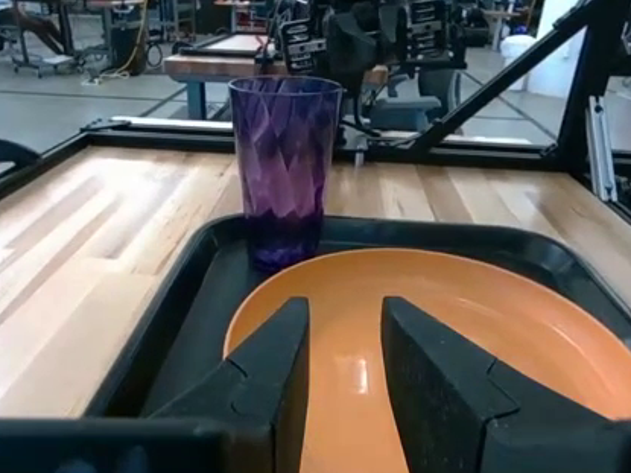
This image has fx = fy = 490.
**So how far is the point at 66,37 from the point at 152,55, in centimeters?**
~93.3 centimeters

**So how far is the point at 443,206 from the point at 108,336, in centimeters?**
~40.6 centimeters

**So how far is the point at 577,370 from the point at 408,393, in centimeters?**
~27.7 centimeters

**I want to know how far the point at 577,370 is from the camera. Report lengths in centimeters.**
~31.3 centimeters

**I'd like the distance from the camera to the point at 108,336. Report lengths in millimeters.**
~354 millimeters

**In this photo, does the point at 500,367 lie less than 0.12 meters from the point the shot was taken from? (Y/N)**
Y

